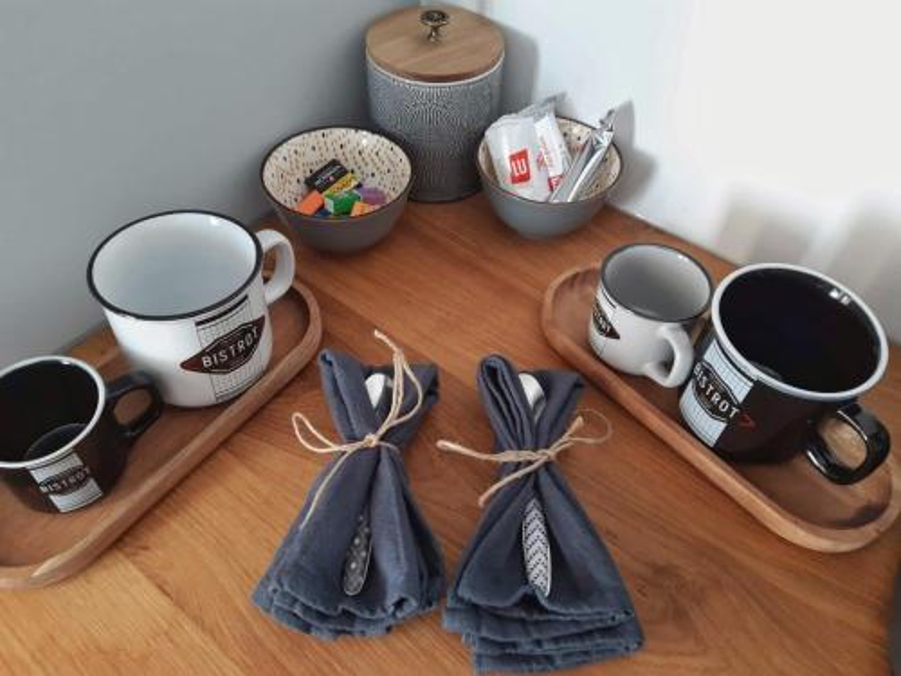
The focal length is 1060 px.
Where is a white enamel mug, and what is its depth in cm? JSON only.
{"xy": [191, 301], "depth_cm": 64.6}
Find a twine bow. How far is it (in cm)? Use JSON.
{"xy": [368, 438], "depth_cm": 57.4}
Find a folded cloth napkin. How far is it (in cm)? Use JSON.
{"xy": [361, 514], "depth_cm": 55.7}
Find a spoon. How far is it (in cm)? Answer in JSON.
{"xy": [534, 507], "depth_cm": 56.5}
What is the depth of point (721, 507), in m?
0.598
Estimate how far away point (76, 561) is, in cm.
55.0
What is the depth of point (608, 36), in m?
0.693
